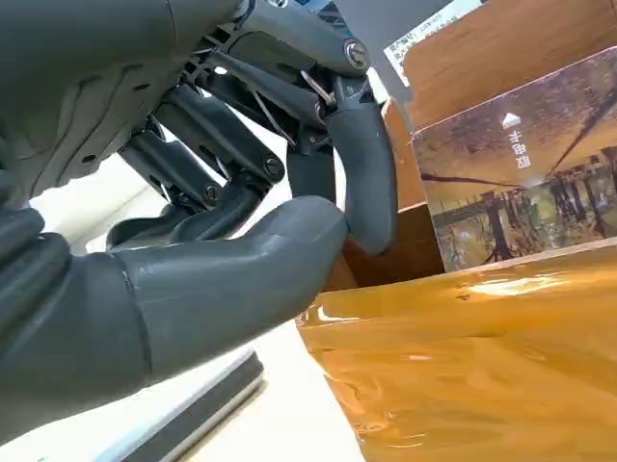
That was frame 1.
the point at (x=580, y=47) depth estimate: 0.182 meters
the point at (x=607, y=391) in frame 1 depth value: 0.081 meters
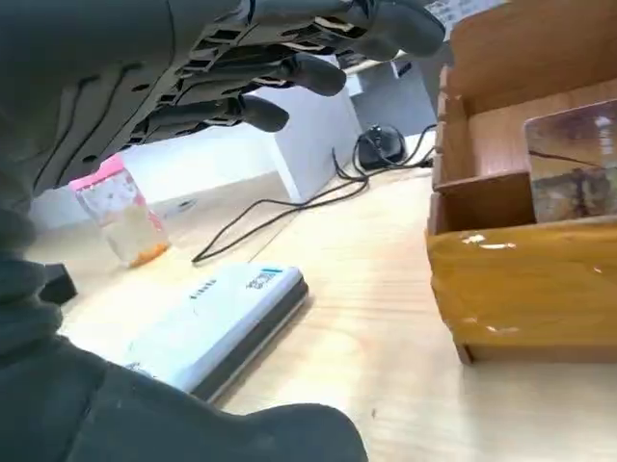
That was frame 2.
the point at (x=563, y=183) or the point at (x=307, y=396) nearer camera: the point at (x=563, y=183)
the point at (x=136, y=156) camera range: 0.821 meters
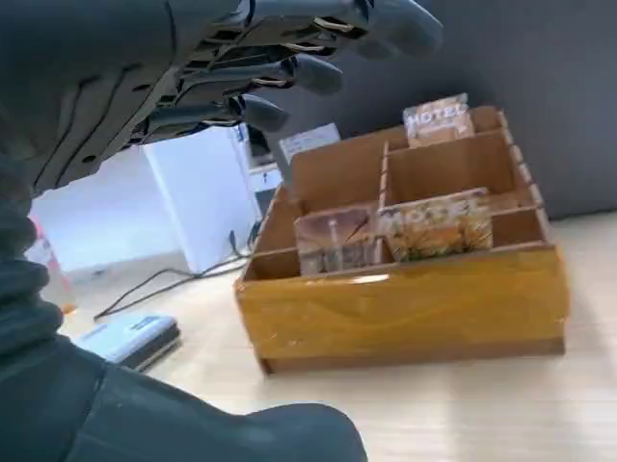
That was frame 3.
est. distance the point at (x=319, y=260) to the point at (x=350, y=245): 0.024 meters
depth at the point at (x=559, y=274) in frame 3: 0.216 meters
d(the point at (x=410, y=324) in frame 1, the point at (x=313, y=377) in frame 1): 0.143 meters
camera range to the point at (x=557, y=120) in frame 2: 0.150 meters
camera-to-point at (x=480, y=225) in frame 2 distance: 0.182 meters
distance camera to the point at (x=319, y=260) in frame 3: 0.284 meters
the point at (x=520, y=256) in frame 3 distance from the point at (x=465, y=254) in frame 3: 0.030 meters
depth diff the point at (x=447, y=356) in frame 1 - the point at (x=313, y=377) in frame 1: -0.130 meters
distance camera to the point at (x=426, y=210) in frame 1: 0.117 meters
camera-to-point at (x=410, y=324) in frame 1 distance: 0.099 meters
